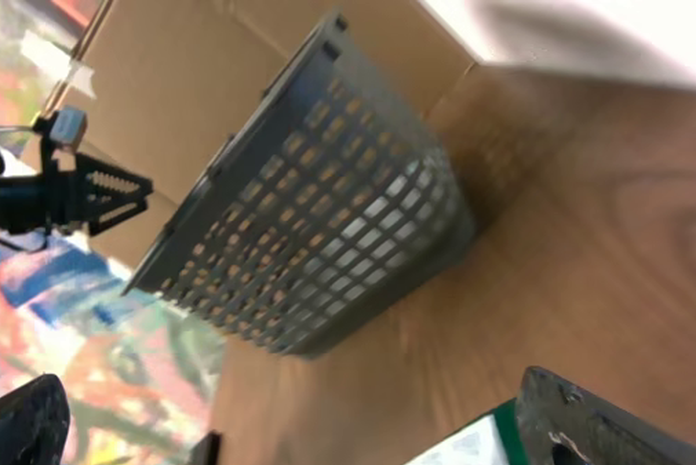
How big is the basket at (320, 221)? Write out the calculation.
Real size ≈ 36.0 cm
Edges: (239, 334), (411, 112)
Apparent size = √((411 - 239)² + (334 - 112)²) = 281 px
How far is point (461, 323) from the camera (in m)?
0.445
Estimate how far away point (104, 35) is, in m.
0.835
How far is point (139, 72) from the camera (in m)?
0.860
